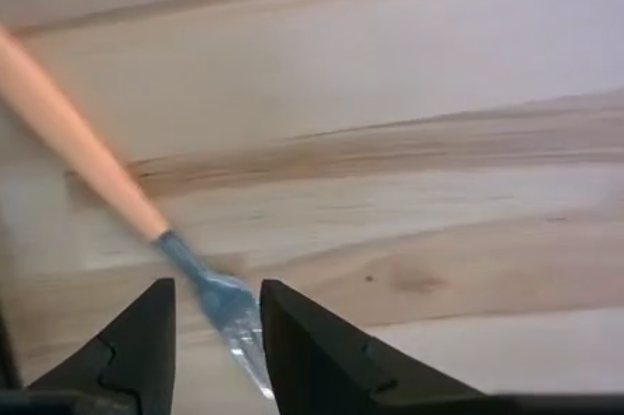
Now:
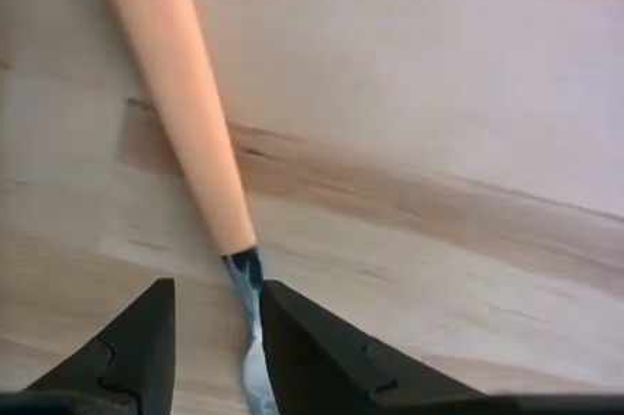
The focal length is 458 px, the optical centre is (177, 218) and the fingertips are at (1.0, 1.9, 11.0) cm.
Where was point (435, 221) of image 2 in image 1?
[282, 169]
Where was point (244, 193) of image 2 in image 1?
[150, 201]
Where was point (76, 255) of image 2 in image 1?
[72, 276]
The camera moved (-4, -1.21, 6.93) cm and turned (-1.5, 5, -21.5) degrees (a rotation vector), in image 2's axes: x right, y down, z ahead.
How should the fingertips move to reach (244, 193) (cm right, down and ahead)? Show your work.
Same point in image 1: (150, 201)
Lens distortion: small
With the camera's turn undone = (150, 201) rotated by (1.5, -5, 21.5) degrees = (121, 173)
Disparity in x = 121 - 244 = -123 px
Pixels from centre = 121 - 177 = -56 px
Depth = (focal length · move right - pixels from centre · move ahead) / disparity = (458 · (-4) - (-56) · 6.93) / (-123) = (-1832 - (-388.08)) / (-123) = -1443.92 / (-123) = 11.7 cm
Right of the camera = (x - centre x) · depth / focal length = (244 - 177) · 11.7 / 458 = 1.7 cm
Down from the camera = (y - centre y) · depth / focal length = (193 - 218) · 11.7 / 458 = -0.6 cm
Offset = (right, down, depth) - fingertips = (1.7, -0.6, 11.7) - (1.0, 1.9, 11.0) = (0.7, -2.5, 0.7) cm
If I closed now, would that point be between the fingertips? no
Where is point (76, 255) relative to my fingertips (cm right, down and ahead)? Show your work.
Same point in image 1: (72, 276)
Lens distortion: small
With the camera's turn undone = (72, 276) rotated by (1.5, -5, 21.5) degrees = (18, 214)
Disparity in x = 18 - 76 = -58 px
Pixels from centre = 18 - 177 = -159 px
Depth = (focal length · move right - pixels from centre · move ahead) / disparity = (458 · (-4) - (-159) · 6.93) / (-58) = (-1832 - (-1101.87)) / (-58) = -730.13 / (-58) = 12.6 cm
Right of the camera = (x - centre x) · depth / focal length = (76 - 177) · 12.6 / 458 = -2.8 cm
Down from the camera = (y - centre y) · depth / focal length = (255 - 218) · 12.6 / 458 = 1.0 cm
Offset = (right, down, depth) - fingertips = (-2.8, 1.0, 12.6) - (1.0, 1.9, 11.0) = (-3.8, -0.9, 1.6) cm
If I closed now, would that point be between the fingertips? no
